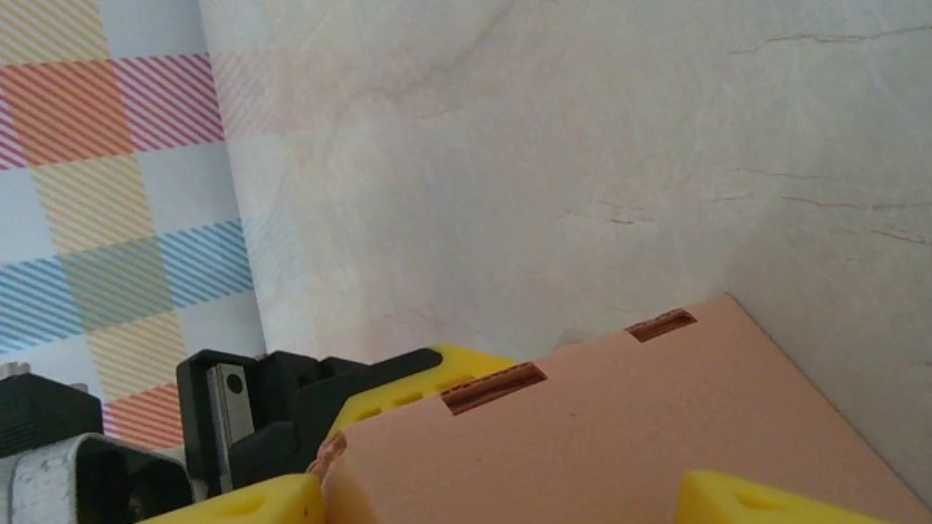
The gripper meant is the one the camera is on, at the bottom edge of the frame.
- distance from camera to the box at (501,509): 3.7 inches
